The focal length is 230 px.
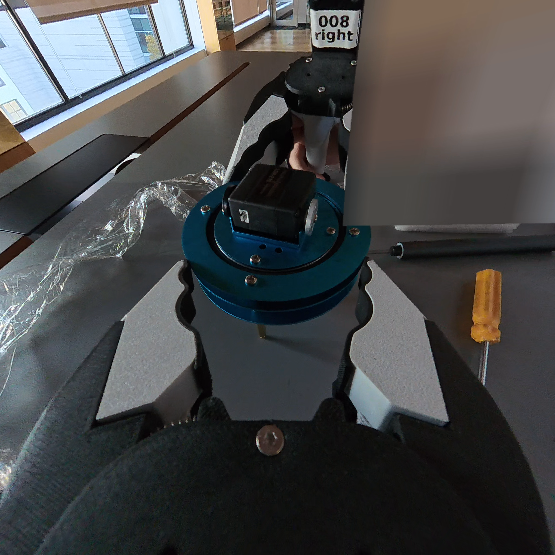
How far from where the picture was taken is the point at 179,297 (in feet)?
0.322

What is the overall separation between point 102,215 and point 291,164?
0.227 m

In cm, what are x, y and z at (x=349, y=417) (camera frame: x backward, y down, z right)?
(-14.9, 8.9, 4.6)

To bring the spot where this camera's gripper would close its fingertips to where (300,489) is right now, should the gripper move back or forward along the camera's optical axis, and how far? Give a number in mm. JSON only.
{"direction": "back", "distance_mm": 110}

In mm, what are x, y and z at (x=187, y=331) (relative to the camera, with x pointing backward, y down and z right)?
(-82, 19, -32)

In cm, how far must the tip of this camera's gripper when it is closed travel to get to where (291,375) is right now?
8.6

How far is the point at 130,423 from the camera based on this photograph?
57 mm

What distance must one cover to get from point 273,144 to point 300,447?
0.227m

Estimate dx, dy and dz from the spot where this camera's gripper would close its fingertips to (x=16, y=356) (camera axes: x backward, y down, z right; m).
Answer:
(-0.026, 0.075, -0.200)

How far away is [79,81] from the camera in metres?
3.103

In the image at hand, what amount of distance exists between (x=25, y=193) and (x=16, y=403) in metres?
0.302

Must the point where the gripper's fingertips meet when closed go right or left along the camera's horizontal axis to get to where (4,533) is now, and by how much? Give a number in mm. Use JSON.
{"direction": "left", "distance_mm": 48}

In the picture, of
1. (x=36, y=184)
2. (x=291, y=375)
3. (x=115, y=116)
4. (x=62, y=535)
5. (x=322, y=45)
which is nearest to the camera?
(x=62, y=535)

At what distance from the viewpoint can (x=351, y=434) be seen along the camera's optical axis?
0.051m

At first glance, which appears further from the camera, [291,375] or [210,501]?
[291,375]

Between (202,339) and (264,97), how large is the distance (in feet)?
0.701

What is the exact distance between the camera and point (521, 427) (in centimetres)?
14.4

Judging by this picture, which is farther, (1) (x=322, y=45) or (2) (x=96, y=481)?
(1) (x=322, y=45)

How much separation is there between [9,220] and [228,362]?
1.096 ft

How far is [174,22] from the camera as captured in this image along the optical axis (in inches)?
176.46

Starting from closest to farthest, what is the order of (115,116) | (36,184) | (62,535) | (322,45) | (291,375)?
(62,535) → (291,375) → (322,45) → (36,184) → (115,116)

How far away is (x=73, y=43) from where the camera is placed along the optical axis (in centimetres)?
296.8

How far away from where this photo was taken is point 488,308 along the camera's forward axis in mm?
177

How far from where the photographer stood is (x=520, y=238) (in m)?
0.222

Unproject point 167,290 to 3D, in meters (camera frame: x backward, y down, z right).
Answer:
(-0.102, 0.006, -0.048)

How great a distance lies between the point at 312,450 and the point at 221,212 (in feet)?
0.454

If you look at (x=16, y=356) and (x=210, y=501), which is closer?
(x=210, y=501)
